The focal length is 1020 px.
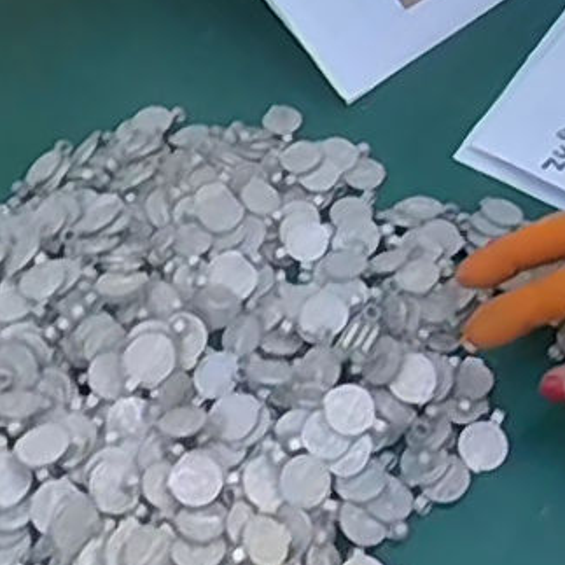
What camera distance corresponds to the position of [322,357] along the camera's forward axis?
430 mm

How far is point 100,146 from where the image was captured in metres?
0.520

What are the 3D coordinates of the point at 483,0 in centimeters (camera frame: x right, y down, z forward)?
(11.2, -15.7, 55.5)

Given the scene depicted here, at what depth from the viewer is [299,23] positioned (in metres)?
0.531

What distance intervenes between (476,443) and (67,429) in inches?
6.42

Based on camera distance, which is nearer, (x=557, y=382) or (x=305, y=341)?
(x=557, y=382)

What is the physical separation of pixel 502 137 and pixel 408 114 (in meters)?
0.054

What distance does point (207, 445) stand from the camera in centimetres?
41.7

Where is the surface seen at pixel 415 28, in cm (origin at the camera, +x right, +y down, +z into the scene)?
(7.3, -13.9, 54.9)

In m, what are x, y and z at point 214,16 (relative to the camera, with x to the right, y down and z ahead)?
(-0.039, -0.151, 0.571)

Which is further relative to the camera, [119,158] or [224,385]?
[119,158]

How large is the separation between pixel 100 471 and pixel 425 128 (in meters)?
0.242

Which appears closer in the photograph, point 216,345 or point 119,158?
point 216,345

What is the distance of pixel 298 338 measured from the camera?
0.444 m

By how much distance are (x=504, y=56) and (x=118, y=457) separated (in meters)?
0.309

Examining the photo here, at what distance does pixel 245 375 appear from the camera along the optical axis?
43.5 cm

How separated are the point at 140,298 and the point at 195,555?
112 millimetres

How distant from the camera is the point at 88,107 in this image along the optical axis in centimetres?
56.5

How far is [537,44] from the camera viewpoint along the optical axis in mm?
557

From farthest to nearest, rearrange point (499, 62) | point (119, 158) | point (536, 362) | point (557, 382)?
point (499, 62), point (119, 158), point (536, 362), point (557, 382)

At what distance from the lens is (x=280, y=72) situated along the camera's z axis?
537 mm

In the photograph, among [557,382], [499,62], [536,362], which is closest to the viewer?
[557,382]

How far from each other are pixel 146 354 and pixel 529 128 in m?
0.221
